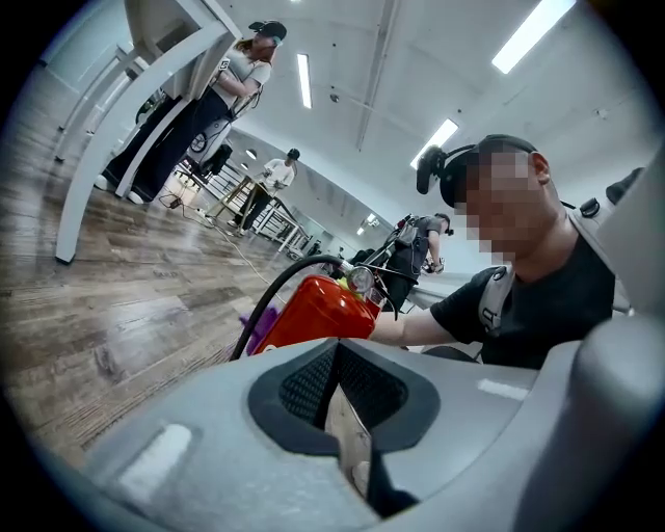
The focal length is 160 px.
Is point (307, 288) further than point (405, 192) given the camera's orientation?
No

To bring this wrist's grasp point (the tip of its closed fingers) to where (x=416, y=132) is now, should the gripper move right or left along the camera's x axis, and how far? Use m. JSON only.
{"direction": "right", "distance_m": 1.541}

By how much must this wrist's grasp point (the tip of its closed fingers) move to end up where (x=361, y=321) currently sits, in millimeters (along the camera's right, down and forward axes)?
(26, 22, 81)

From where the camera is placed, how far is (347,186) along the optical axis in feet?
12.245

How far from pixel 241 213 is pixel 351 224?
12.099 ft

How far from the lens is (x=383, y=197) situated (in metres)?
3.756

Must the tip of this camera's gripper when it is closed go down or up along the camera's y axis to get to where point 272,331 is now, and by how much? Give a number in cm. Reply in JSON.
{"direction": "down", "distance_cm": 4.6}

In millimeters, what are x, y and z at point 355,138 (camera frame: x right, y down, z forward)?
(546, -3143, 3365)

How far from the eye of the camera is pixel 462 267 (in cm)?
202.2

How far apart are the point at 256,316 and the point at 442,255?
3.335 meters

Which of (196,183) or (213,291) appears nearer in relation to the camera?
(213,291)

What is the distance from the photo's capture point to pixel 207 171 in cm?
255.5

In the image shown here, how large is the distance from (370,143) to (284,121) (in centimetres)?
265.2

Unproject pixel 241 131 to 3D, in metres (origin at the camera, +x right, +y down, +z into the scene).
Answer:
(-3.020, -4.274, 3.780)

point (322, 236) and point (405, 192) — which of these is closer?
point (405, 192)

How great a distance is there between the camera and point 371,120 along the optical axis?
2620 millimetres

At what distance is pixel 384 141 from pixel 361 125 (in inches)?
26.16

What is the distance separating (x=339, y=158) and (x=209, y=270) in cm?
423.1

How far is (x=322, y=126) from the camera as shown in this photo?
135.13 inches

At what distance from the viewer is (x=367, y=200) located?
146.79 inches

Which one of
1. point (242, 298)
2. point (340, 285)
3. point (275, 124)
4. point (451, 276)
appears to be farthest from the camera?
point (275, 124)

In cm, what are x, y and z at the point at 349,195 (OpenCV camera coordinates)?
(38.8, -168.9, 379.6)

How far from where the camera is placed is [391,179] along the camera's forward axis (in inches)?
147.70

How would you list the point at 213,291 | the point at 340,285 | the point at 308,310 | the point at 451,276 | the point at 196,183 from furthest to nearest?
the point at 196,183 → the point at 451,276 → the point at 213,291 → the point at 340,285 → the point at 308,310

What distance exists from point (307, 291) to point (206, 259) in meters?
0.983

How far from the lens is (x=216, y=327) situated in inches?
18.56

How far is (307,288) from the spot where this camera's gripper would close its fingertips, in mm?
109
